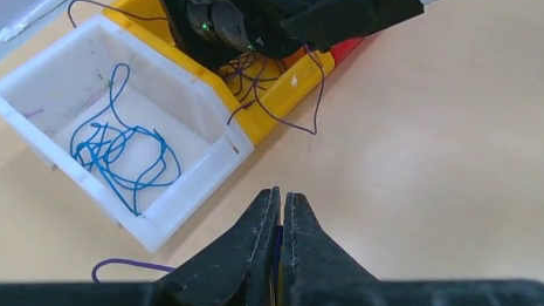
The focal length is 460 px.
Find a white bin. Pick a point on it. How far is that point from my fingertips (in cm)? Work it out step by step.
Where the fingertips would meet: at (282, 199), depth ≈ 14.9 cm
White bin: at (56, 90), depth ≈ 40.1 cm
Ahead = object depth − fingertip depth = 40.1 − 14.9 = 25.2 cm
Right of the fingertips ≈ -20.9 cm
Down from the fingertips ≈ -6.8 cm
Distance = √(ahead² + right² + down²) = √(25.2² + (-20.9)² + (-6.8)²) = 33.4 cm
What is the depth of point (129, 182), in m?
0.40
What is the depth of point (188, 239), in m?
0.38
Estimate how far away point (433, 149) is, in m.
0.43
